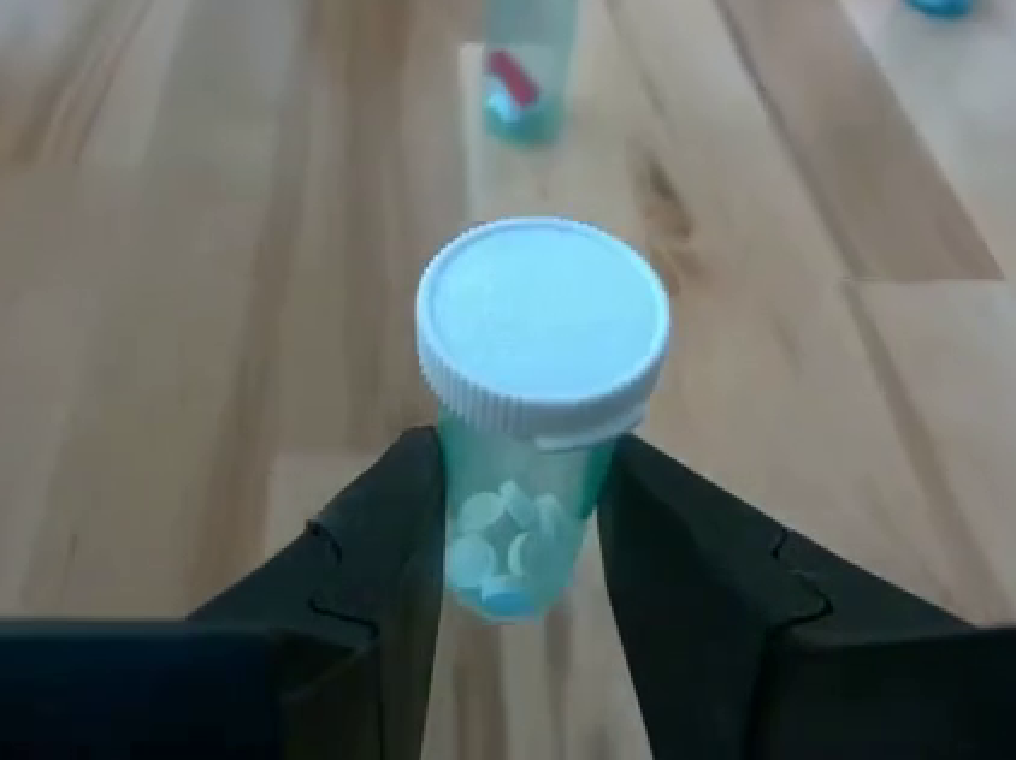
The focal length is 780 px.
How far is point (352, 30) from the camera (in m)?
0.249
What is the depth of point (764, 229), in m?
0.200
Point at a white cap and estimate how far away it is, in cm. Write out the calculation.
Location: (540, 301)
Edges: (417, 334), (668, 334)
Size in the image = 668 − 417 = 251 px
Physical size ≈ 2.5 cm
Distance from the camera = focal length × physical size ÷ size in the image = 780 × 2.5 ÷ 251 = 7.8 cm
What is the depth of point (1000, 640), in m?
0.038
